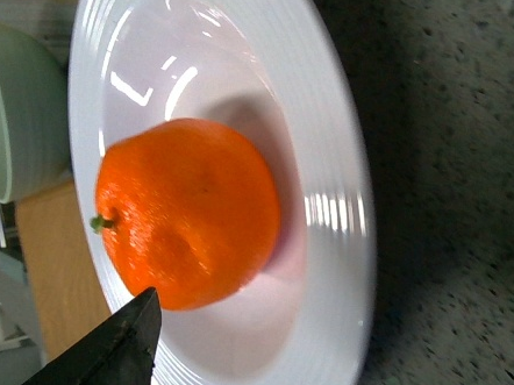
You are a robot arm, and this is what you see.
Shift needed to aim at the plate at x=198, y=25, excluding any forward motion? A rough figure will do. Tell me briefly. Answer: Approximately 49 mm left and 38 mm up.
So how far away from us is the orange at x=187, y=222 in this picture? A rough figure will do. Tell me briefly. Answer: 148 mm from the camera.
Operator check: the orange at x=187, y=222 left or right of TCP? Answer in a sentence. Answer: That's left.
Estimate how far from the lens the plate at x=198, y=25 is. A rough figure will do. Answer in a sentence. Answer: That's 179 mm.
